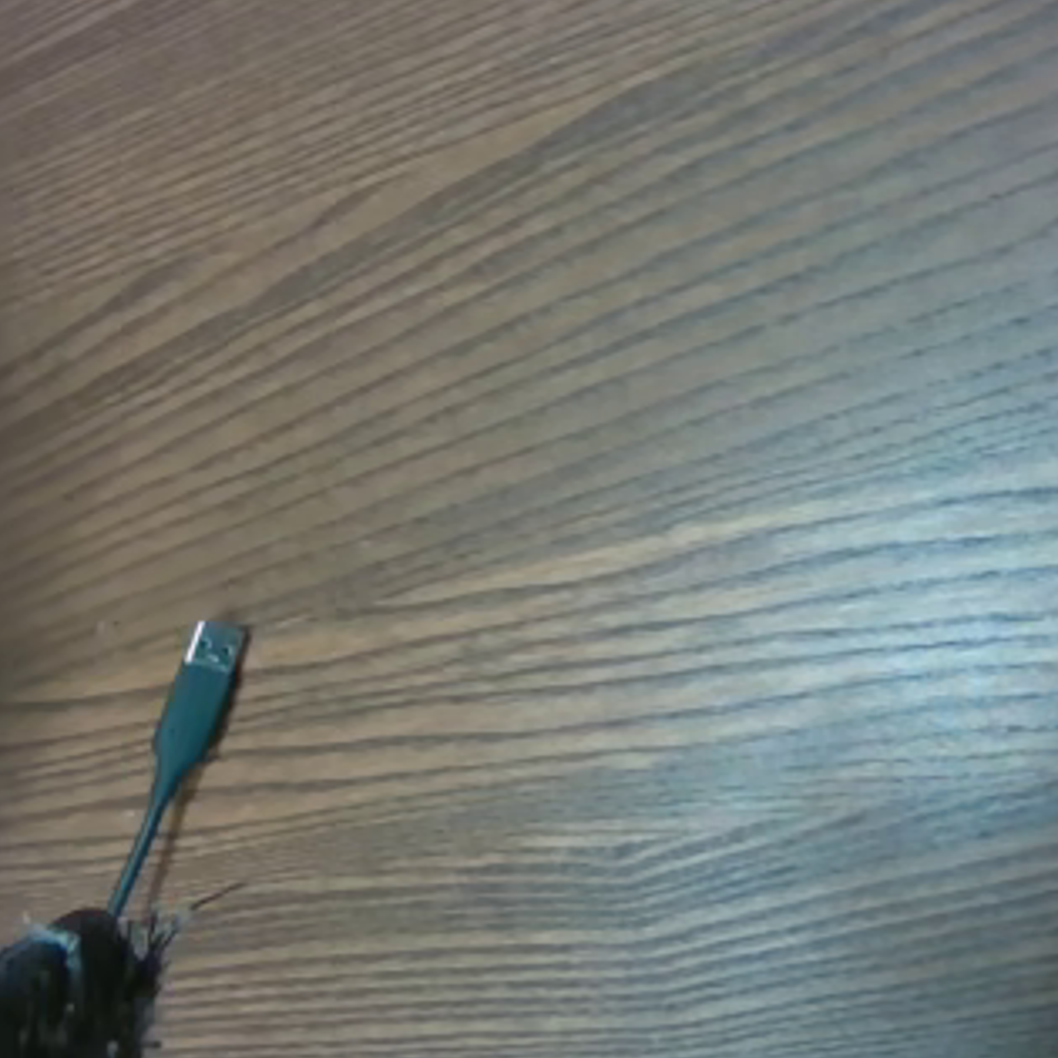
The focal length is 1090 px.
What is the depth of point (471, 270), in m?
0.298
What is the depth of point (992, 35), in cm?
25.9
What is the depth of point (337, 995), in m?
0.283
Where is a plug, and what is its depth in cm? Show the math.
Location: (209, 666)
Edge pixels: (125, 909), (226, 624)
Size in the image = sqrt((226 - 125)^2 + (909 - 624)^2) = 302 px
True size: about 8.7 cm
Distance from the camera = focal length * true size / size in the image = 1090 * 8.7 / 302 = 31.4 cm
